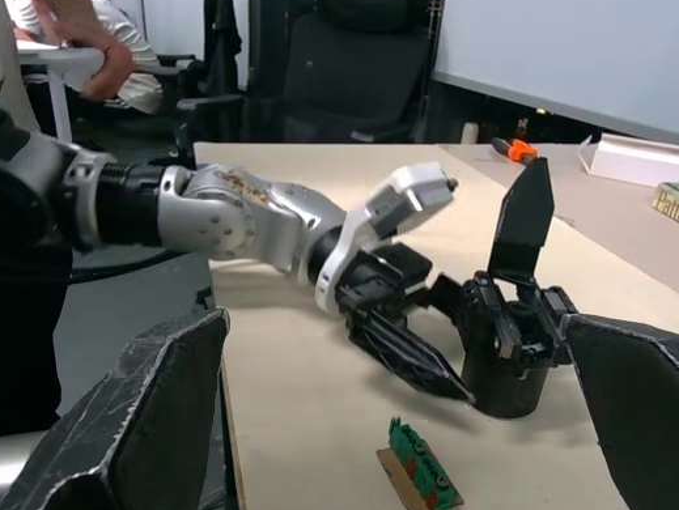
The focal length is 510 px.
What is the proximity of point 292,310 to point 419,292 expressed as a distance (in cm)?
9.1

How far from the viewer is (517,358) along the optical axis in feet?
0.82

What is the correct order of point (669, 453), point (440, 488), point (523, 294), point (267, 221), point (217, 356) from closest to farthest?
point (669, 453) < point (217, 356) < point (440, 488) < point (523, 294) < point (267, 221)

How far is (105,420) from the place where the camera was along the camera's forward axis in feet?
0.21

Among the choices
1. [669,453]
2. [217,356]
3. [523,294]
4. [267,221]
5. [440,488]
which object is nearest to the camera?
[669,453]

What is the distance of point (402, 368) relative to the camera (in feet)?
0.92

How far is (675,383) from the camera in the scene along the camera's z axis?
0.07 metres

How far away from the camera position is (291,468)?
0.24 metres

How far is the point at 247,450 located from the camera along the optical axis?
0.25 metres

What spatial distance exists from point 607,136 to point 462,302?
0.60 m

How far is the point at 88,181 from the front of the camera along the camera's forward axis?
32.6cm

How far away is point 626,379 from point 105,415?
76mm

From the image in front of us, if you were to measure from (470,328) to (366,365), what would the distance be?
69 millimetres

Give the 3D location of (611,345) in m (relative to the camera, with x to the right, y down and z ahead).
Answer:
(0.046, 0.015, 0.083)

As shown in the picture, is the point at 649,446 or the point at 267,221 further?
the point at 267,221

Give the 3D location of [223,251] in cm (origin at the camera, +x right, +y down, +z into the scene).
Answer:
(-7.6, -0.1, 34.7)

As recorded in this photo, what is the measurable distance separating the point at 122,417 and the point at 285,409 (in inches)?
8.60

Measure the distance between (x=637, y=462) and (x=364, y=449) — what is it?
0.19m

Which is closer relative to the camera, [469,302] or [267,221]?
[469,302]

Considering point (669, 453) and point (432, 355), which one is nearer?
point (669, 453)

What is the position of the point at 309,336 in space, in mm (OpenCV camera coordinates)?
(-18, 53, 332)

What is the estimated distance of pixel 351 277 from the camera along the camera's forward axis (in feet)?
1.05

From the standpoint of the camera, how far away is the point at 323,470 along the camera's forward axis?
0.24 m
